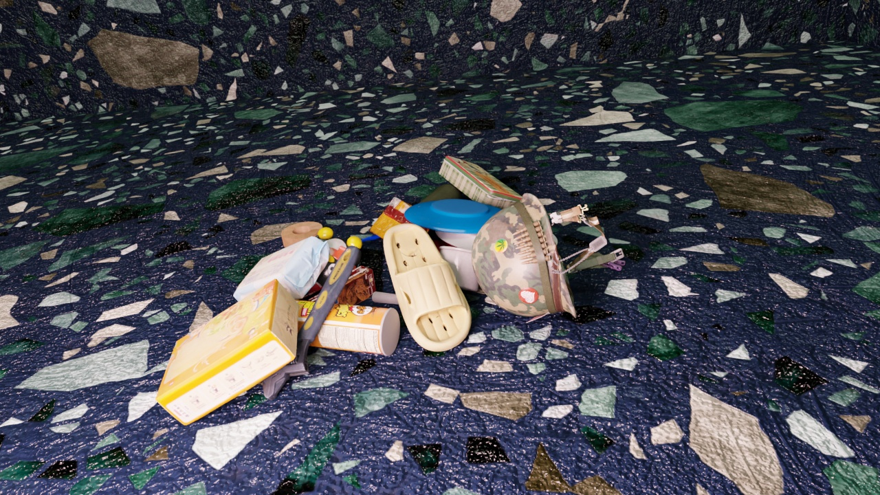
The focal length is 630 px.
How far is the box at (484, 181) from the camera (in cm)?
147.9
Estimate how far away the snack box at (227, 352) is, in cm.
93.3
